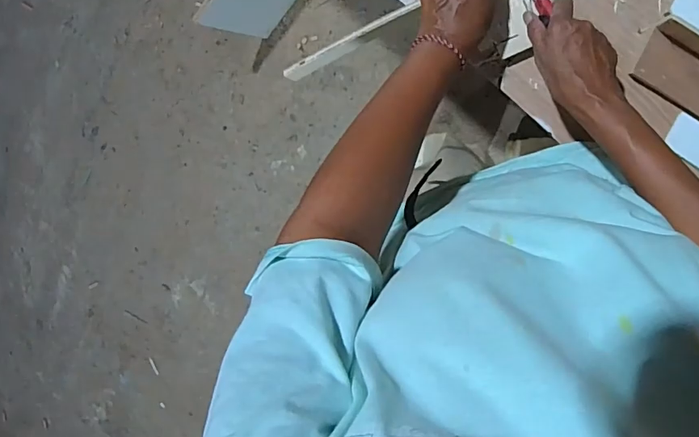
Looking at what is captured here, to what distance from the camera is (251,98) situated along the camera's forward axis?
141.9cm

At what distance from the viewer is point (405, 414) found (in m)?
0.21

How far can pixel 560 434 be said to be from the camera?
179mm

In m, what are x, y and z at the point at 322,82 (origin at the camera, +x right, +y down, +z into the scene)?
(-0.082, -0.370, 1.340)

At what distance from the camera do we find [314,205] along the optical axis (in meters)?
0.33

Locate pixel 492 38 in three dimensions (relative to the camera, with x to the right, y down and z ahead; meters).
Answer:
(0.141, -0.185, 0.470)

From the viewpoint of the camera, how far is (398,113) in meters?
0.36

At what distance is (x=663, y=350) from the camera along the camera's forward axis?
0.19 m

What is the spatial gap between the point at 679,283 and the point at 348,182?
21.3cm

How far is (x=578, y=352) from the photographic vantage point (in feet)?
0.71

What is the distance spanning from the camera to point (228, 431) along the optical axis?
0.21 meters

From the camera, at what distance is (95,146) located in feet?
5.66

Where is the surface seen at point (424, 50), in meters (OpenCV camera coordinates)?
(0.059, -0.141, 0.398)
